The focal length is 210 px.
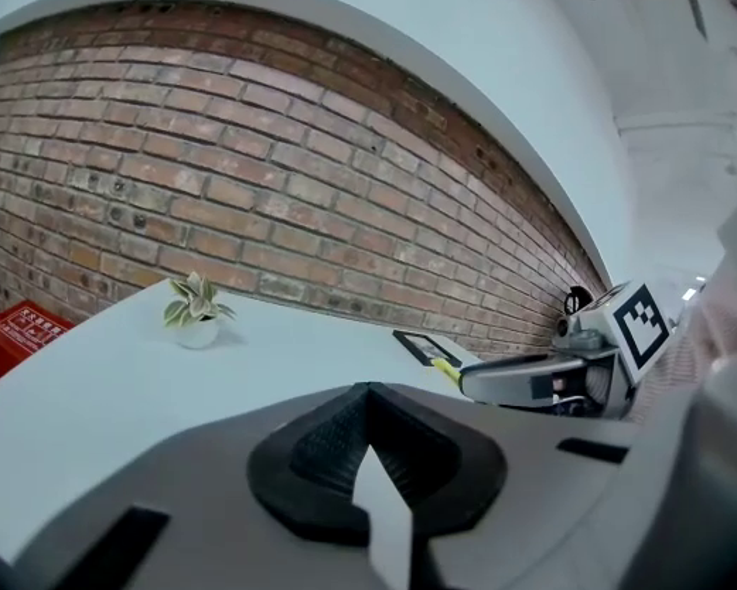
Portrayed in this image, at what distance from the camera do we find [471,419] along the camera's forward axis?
0.070m

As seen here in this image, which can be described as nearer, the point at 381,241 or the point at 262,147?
the point at 262,147

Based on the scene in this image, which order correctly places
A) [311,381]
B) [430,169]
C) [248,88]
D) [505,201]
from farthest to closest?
[505,201] > [430,169] > [248,88] > [311,381]

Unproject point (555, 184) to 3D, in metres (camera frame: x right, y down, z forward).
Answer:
(0.722, -0.403, 0.599)

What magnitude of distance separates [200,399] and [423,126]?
731mm

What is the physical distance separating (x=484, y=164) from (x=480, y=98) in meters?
0.235

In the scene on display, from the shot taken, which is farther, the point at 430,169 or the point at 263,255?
the point at 430,169

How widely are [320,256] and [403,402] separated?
0.445 meters

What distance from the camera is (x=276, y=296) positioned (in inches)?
18.93

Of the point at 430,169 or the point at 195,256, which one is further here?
the point at 430,169

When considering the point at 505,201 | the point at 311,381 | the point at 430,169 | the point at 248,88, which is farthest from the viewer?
the point at 505,201

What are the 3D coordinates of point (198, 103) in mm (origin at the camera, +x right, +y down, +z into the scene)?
(-379, -415, 284)

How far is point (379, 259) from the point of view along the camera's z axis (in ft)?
1.806

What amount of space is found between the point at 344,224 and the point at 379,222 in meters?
0.093

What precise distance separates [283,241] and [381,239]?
242 mm

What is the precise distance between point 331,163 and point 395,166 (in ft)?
0.553

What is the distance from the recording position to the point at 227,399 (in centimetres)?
18.6

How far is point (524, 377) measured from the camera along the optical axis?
14.1 centimetres

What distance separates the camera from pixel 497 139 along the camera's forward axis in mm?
529

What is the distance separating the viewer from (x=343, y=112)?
0.404 metres

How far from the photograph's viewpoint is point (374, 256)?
542 millimetres

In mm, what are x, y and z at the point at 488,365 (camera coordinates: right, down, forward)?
(105, 63, 171)

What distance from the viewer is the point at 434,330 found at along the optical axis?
69.4cm
